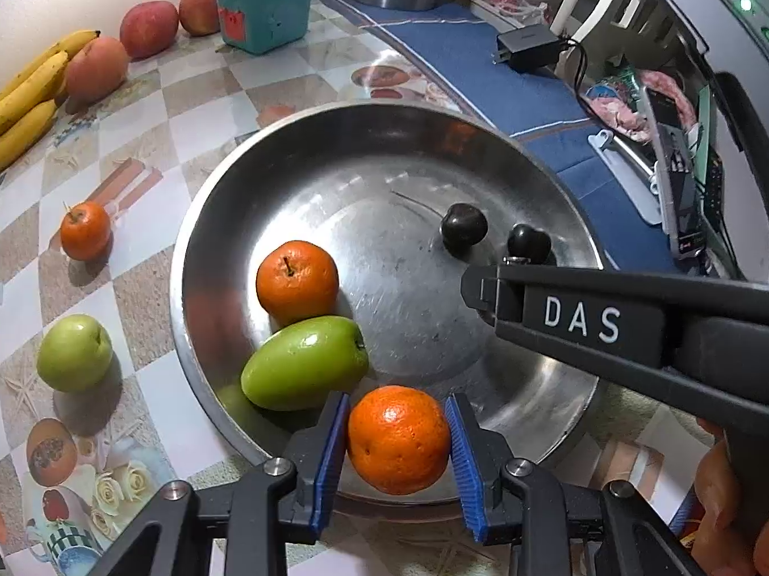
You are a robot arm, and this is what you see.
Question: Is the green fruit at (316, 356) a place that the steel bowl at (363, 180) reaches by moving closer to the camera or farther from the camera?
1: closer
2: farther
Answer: 1

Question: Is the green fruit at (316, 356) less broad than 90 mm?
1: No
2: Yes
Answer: 2

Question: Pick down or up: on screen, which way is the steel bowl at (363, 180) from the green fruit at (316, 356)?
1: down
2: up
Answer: 2

